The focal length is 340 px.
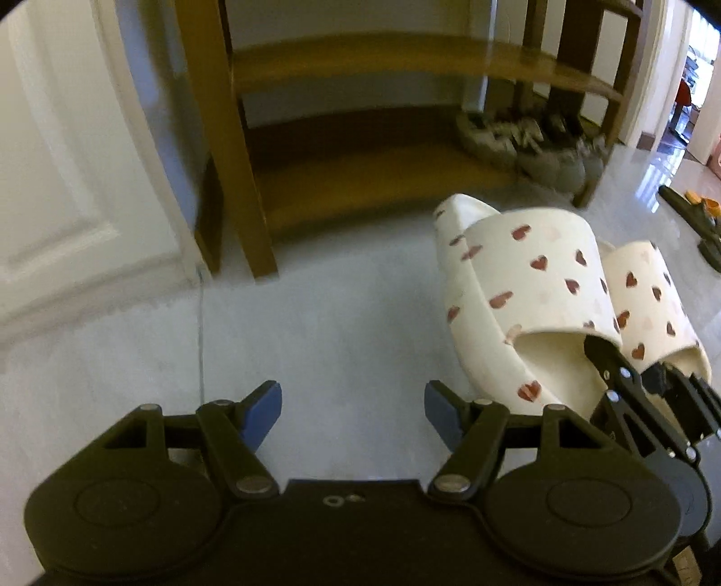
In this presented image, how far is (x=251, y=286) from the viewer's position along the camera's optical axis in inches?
18.69

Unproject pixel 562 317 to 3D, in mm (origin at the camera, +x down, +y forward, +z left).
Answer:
(5, 146, -103)

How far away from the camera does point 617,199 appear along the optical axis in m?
0.626

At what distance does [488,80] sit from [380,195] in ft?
1.850

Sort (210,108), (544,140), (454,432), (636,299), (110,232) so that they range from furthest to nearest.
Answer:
1. (544,140)
2. (110,232)
3. (210,108)
4. (636,299)
5. (454,432)

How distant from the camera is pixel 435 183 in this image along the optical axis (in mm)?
454

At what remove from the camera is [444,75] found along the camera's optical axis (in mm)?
633

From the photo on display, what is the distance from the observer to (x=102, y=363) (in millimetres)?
397

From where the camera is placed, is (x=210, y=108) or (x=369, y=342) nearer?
(x=210, y=108)

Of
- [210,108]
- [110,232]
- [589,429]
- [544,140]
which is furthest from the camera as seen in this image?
[544,140]

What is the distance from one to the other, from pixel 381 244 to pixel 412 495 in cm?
48.2

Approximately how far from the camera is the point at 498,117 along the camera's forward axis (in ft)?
1.563

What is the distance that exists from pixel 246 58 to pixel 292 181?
20.3 cm

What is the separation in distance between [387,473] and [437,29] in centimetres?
83.0

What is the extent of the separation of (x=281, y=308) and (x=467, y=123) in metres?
0.435

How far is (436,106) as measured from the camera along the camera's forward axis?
0.671m

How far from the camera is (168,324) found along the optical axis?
439mm

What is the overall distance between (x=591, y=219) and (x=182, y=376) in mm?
796

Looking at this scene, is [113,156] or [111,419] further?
[111,419]

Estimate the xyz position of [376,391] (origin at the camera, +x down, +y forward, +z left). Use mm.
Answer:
(97, 377, -22)

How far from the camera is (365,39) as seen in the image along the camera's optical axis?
395mm

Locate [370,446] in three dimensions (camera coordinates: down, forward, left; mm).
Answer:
(150, 339, -14)
